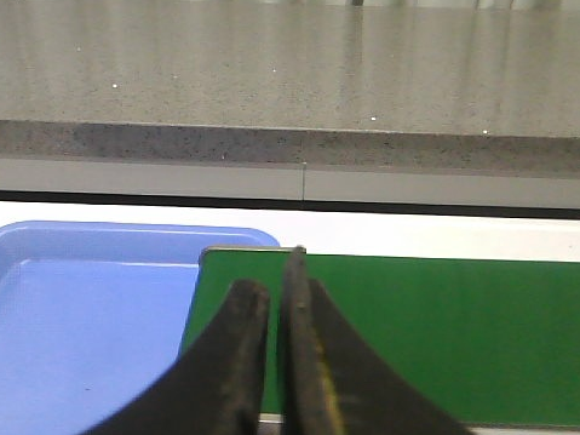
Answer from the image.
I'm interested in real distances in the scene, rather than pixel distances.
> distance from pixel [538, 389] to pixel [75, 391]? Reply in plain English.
The distance is about 29.2 centimetres.
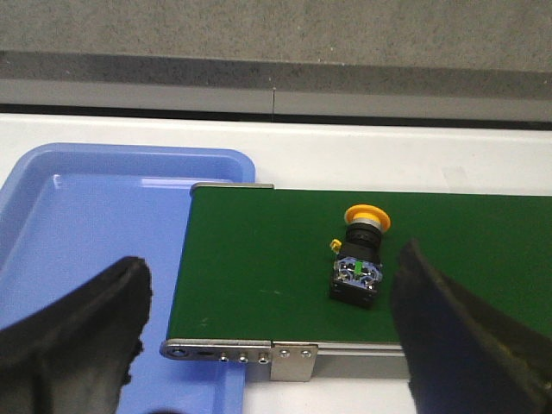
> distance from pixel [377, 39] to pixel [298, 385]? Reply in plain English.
The distance is about 42.7 centimetres.
